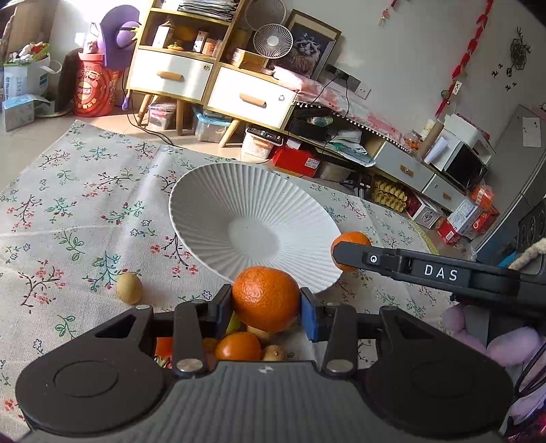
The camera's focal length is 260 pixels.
Operator: Quick one: depth of the lone kiwi at (129,288)? Use a full sentence.
Robot: Seen from the camera, the lone kiwi at (129,288) lies at a depth of 185 mm.
Operator: farther from camera: the white ribbed plate at (204,211) than the brown kiwi at (275,353)?
Robot: Yes
Operator: Is the gap between the camera and the surface at (197,144) smaller than 600 mm?
Robot: No
Operator: Range to the surface at (181,84)? Use a full sentence.
Robot: From where the picture was taken, the surface at (181,84) is about 929 mm away.
